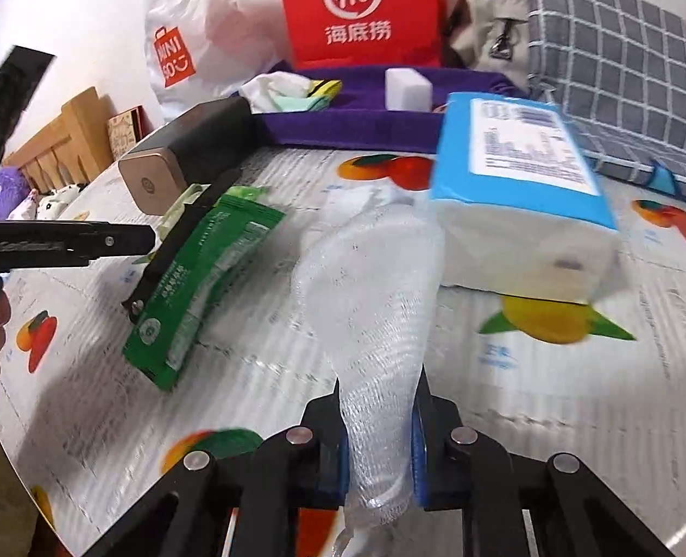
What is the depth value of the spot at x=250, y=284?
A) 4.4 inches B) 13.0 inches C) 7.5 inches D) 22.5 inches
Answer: C
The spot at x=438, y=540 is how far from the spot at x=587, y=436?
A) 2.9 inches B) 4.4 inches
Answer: A
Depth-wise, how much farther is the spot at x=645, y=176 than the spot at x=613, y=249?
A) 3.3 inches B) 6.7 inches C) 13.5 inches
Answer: A
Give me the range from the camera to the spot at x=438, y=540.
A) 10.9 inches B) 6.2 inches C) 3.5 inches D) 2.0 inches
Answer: C
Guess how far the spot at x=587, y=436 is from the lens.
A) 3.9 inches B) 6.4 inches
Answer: A
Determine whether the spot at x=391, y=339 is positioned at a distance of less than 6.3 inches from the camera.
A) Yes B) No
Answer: A
